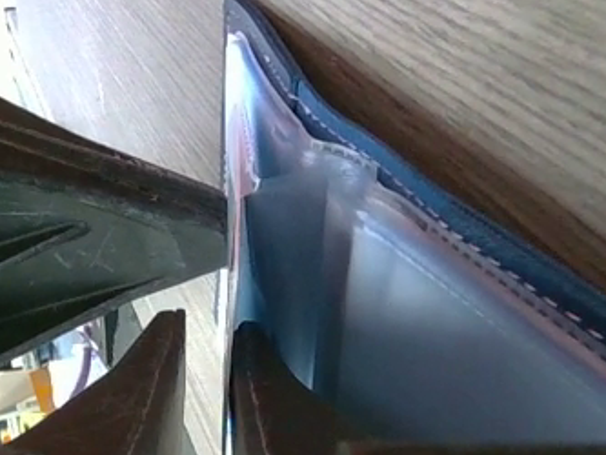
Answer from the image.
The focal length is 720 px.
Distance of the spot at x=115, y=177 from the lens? 6.3 inches
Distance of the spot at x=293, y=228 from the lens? 5.4 inches
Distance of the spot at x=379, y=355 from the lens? 4.8 inches
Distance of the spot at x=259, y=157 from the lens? 6.0 inches
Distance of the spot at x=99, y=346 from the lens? 17.6 inches
